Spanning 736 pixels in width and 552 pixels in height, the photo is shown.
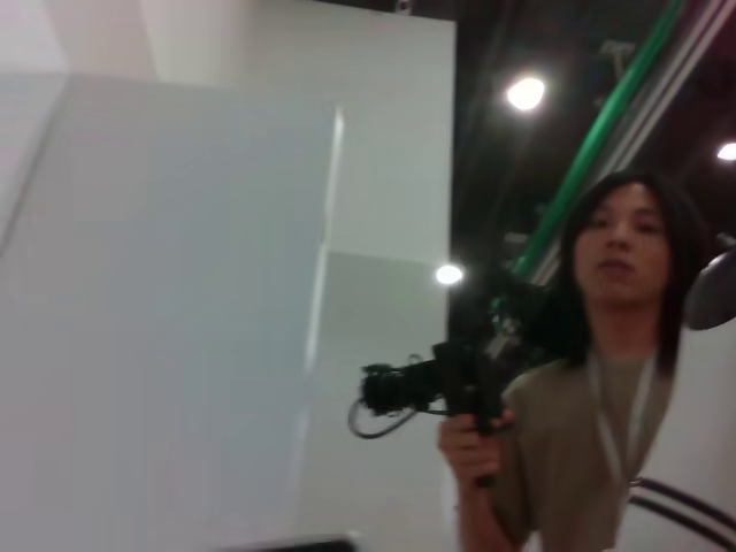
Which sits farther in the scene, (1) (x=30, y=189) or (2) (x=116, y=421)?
(1) (x=30, y=189)

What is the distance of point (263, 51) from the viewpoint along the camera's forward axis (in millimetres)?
2420

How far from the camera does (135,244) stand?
89.0cm

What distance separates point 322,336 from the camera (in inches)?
76.66

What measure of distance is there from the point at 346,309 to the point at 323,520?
57.1 cm

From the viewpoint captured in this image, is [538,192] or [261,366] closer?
[261,366]

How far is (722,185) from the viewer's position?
11.321 ft

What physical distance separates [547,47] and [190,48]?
1.86 m

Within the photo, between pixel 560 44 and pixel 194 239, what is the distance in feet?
8.39

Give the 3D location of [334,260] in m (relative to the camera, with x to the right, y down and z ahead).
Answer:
(-0.078, -0.055, 2.056)

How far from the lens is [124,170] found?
94.0 cm

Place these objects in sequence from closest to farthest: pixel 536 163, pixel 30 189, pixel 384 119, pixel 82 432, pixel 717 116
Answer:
pixel 82 432, pixel 30 189, pixel 384 119, pixel 717 116, pixel 536 163

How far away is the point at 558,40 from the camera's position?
3.01m

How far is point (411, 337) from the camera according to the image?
6.387ft

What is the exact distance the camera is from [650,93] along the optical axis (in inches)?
96.21

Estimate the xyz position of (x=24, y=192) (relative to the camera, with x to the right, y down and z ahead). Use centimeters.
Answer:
(-43.5, -11.2, 91.6)

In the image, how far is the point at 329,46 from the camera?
8.028 feet

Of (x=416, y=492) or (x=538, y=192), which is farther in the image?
(x=538, y=192)

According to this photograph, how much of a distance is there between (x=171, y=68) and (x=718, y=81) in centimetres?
230.4

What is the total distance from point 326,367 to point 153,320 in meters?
1.09

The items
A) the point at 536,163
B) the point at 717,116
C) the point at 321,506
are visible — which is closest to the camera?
the point at 321,506

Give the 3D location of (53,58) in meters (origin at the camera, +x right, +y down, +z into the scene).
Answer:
(-0.419, -0.302, 0.966)

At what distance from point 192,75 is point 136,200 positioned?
3.119 feet
